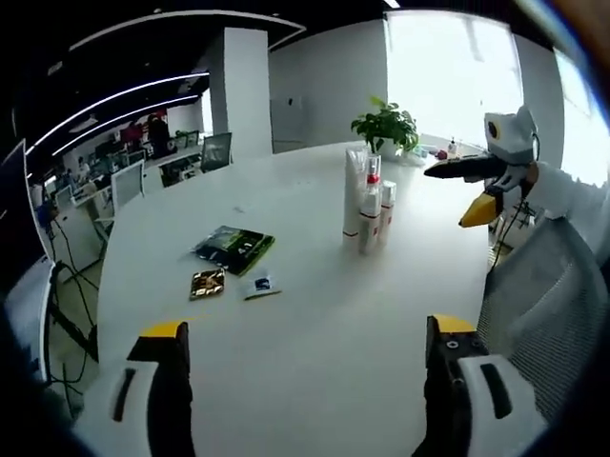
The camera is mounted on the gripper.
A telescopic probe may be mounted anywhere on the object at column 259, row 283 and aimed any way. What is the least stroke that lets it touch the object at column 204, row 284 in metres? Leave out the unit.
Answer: 0.029
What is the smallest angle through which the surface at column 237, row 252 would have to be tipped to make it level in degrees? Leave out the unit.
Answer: 2
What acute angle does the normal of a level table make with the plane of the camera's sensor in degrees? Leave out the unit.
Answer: 32
